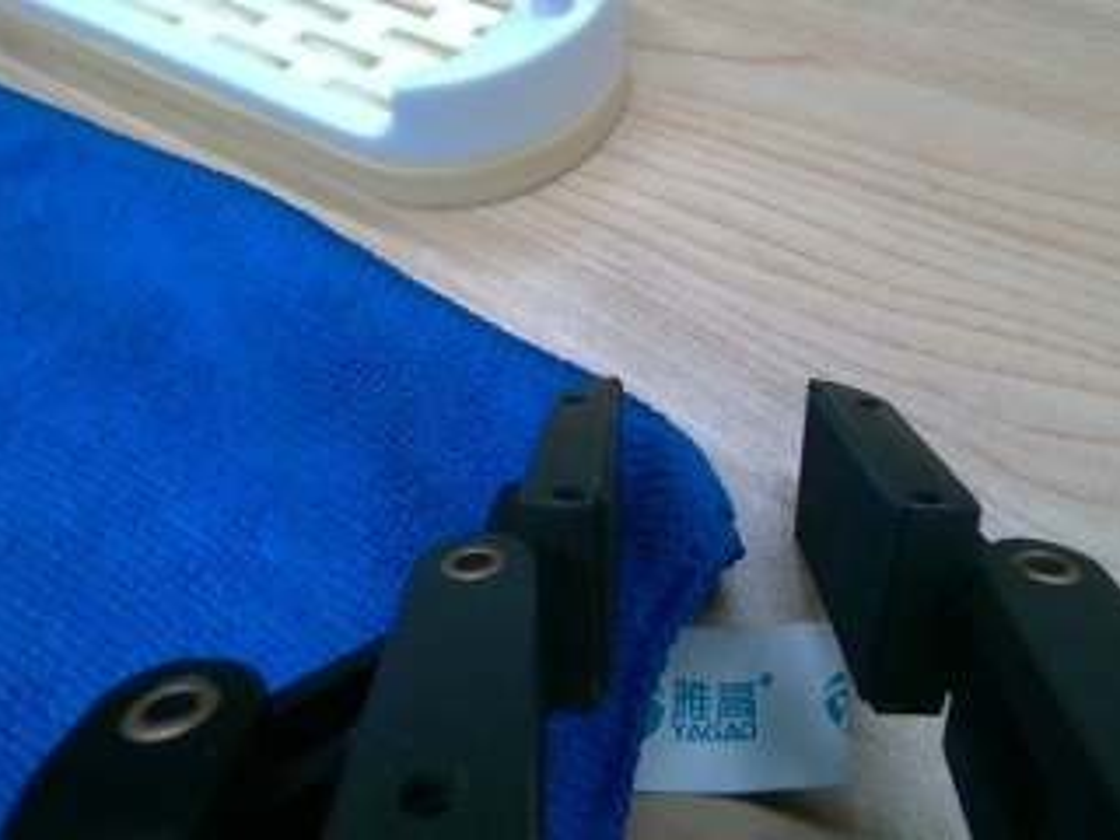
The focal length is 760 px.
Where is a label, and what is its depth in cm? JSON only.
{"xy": [747, 712], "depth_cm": 9.7}
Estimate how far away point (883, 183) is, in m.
0.141
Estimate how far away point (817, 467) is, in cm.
9.0
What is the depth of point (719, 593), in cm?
10.6
